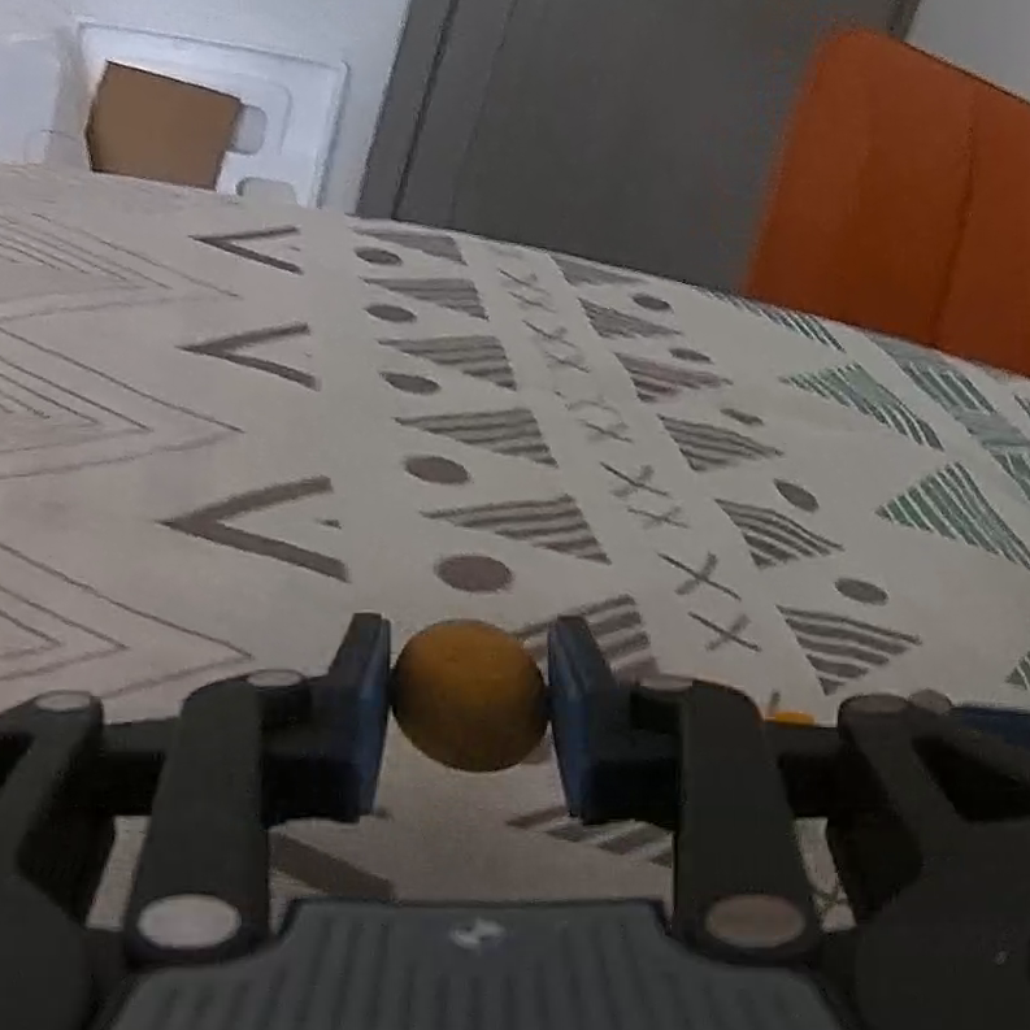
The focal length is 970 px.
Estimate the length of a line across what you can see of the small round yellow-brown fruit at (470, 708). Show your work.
Physical size ≈ 2.2 cm
Edges: (470, 621), (470, 773)
Size in pixels = 773 - 621 = 152 px
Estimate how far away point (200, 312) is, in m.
0.313
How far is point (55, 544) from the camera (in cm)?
20.3
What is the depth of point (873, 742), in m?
0.088
